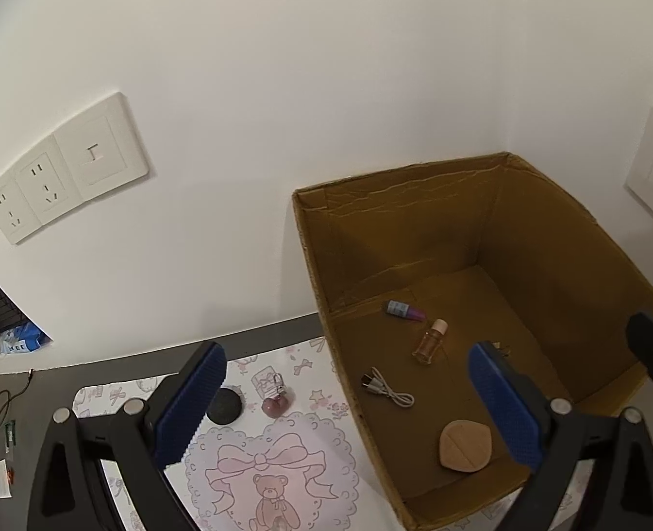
Query: Depth estimate for the point at (312, 54), please. (in millimetres) Return JSON.
Result: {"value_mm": 195}
Query: How far is the point at (393, 365) from me, looking through this camera? (in millimetres) Return JSON.
Result: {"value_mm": 358}
Query: Order the point at (533, 148) and the point at (272, 384) by distance to the camera: which is closest? Return JSON.
Result: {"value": "point at (533, 148)"}
Query: What's the z-distance of the point at (253, 392) from the camera? (in millimetres) Return JSON.
Result: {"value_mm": 371}
Query: I want the depth gap: how far behind the point at (431, 27) is the point at (444, 415)? (in millimetres) Return JSON.
Result: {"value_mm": 114}
Query: How far would I have to move to get from the point at (393, 365) to the point at (533, 148) in a straight line? (in millimetres) Return JSON.
Result: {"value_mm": 314}
Query: Not the pixel distance, the real one: how far is the point at (431, 27) from the point at (444, 415)? (in millimetres) Return JSON.
Result: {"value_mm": 407}
